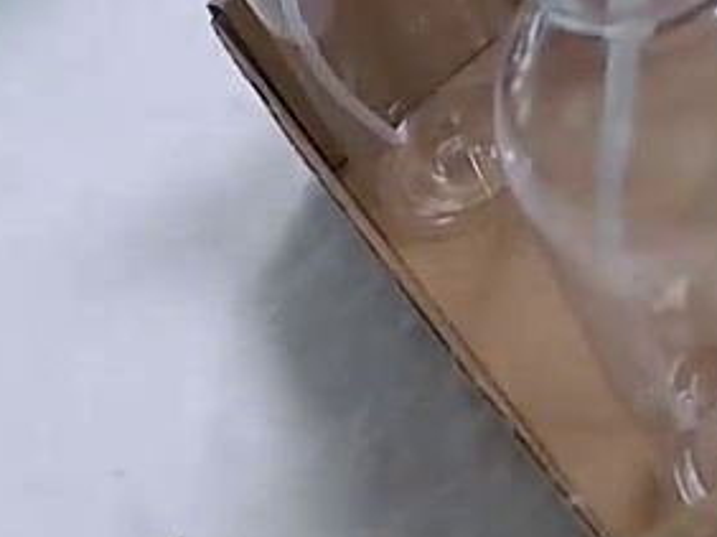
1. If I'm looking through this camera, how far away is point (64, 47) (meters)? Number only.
0.291
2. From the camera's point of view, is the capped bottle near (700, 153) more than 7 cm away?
yep
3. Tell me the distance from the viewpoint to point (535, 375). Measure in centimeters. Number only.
19.2
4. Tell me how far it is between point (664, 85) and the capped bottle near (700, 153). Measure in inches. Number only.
0.3
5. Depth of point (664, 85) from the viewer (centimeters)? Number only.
10.3
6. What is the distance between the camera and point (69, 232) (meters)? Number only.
0.256
